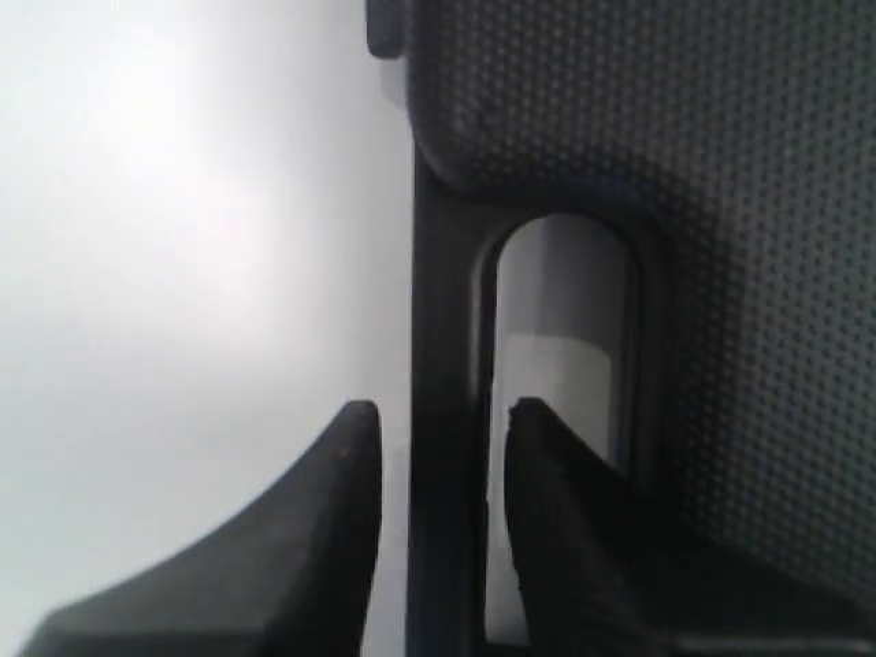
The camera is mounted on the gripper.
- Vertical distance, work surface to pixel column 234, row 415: 0.000 m
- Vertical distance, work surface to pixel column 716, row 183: 0.067 m
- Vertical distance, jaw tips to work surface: 0.046 m
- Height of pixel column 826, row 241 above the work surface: 0.068 m
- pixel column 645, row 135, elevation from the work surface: 0.067 m
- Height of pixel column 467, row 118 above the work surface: 0.067 m
